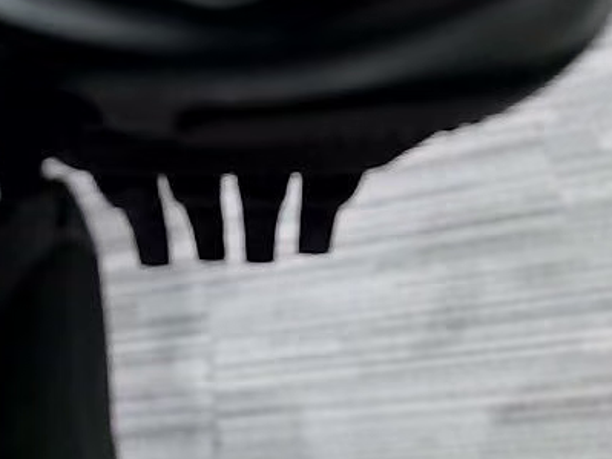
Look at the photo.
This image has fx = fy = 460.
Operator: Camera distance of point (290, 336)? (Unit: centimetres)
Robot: Point (290, 336) sits about 64.1cm away.
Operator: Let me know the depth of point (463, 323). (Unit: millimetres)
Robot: 600mm or so.
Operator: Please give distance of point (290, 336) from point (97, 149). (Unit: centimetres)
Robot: Straight line: 59.8cm.
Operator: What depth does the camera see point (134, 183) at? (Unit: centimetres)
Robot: Maybe 9.8cm.
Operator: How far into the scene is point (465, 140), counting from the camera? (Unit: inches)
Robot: Its depth is about 27.0in.
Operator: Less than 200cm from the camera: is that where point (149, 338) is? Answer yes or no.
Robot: yes
